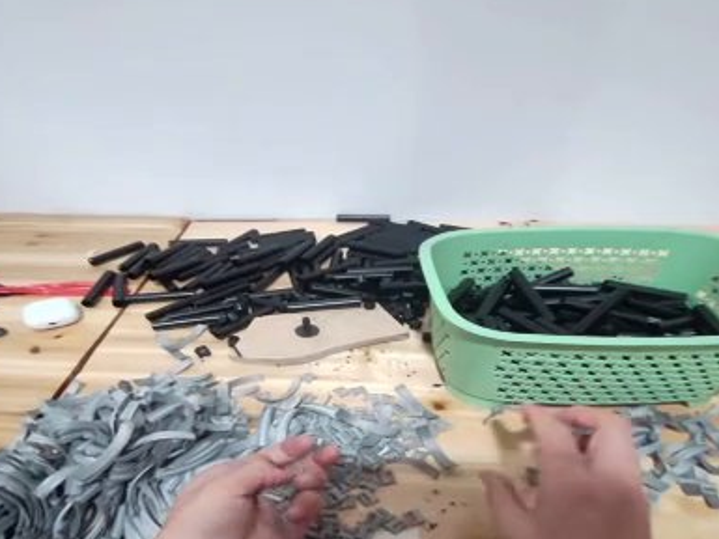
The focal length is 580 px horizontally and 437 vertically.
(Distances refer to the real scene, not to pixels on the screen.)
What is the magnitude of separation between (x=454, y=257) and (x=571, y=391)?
19.0cm

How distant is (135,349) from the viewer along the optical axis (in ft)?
1.726

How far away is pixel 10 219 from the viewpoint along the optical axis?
81.7 cm

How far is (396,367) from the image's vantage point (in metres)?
0.509

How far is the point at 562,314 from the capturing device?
495 mm

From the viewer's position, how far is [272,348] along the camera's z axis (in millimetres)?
522

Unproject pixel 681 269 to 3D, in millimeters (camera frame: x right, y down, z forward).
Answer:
(286, 3, 537)

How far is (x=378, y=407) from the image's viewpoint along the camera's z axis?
0.449 meters

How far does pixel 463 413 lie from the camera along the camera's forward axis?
17.75 inches

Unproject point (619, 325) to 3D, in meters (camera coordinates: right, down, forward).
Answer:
(0.213, 0.062, 0.481)

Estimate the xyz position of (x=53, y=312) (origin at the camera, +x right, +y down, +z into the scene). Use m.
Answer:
(-0.311, 0.059, 0.580)

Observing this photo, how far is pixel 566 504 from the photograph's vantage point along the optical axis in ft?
0.858

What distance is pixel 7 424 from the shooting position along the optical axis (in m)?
0.425
